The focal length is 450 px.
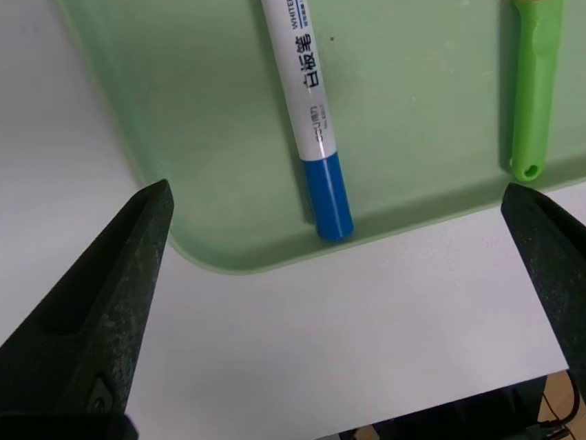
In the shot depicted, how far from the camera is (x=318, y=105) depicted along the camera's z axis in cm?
16.7

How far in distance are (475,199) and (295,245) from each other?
8.7 centimetres

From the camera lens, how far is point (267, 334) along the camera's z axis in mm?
236

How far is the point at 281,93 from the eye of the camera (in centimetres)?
17.8

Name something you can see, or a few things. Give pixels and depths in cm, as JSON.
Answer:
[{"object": "marker", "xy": [295, 64], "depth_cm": 15.9}]

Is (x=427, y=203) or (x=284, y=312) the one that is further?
(x=284, y=312)

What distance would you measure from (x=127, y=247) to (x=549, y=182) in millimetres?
190

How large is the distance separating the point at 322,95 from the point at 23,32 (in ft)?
0.368

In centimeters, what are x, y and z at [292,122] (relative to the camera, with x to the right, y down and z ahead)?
(0.0, -3.8, 17.3)

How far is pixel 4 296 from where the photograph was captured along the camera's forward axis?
21.1 cm

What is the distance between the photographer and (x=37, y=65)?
0.168 meters

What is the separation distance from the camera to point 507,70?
0.597 feet

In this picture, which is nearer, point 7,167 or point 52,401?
point 52,401

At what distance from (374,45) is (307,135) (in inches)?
1.77

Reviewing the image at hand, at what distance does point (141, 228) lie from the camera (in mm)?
102

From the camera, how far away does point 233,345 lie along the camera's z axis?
0.777 ft

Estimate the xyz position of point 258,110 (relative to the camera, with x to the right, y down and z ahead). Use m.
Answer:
(-0.014, -0.044, 0.181)

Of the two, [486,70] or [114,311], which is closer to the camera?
[114,311]
